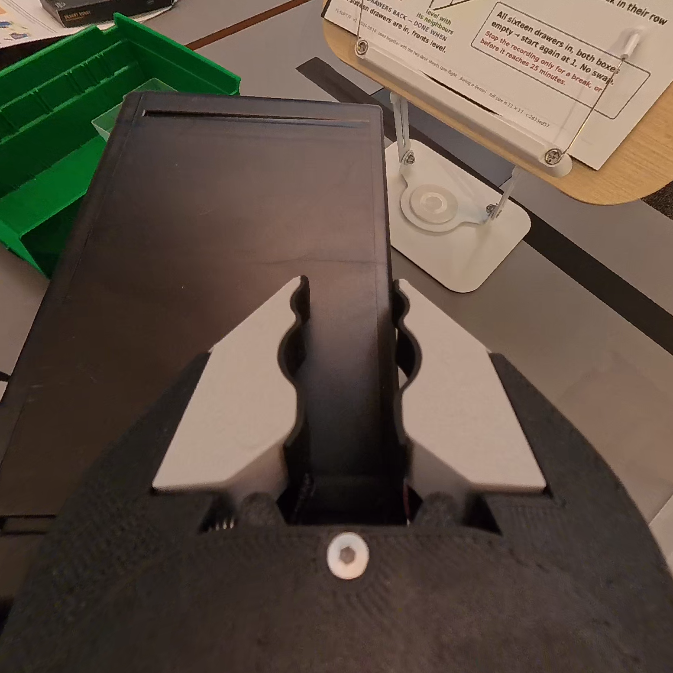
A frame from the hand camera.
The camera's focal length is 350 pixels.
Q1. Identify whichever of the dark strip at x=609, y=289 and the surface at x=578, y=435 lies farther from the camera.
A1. It's the dark strip at x=609, y=289.

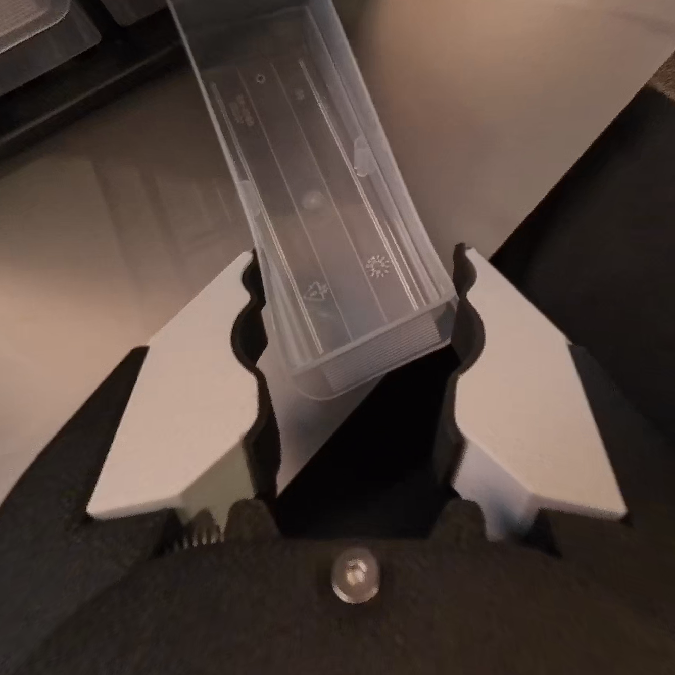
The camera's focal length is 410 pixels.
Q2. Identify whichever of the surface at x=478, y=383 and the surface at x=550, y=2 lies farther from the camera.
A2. It's the surface at x=550, y=2.

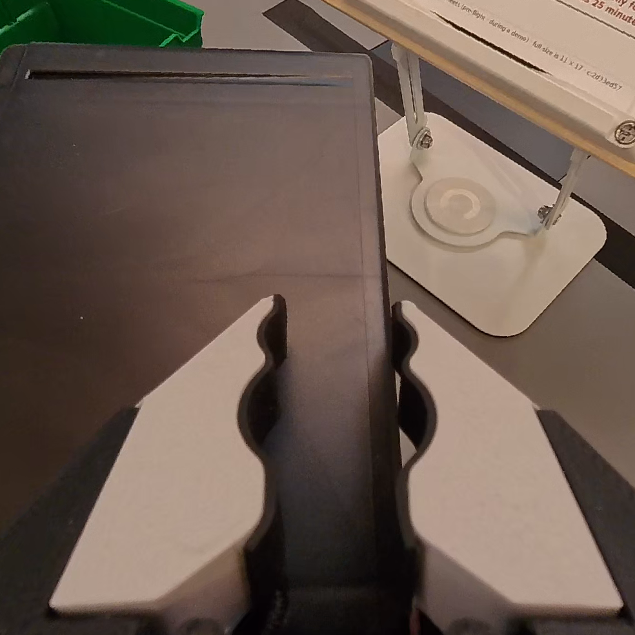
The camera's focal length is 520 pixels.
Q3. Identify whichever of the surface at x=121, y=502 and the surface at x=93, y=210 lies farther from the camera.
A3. It's the surface at x=93, y=210.

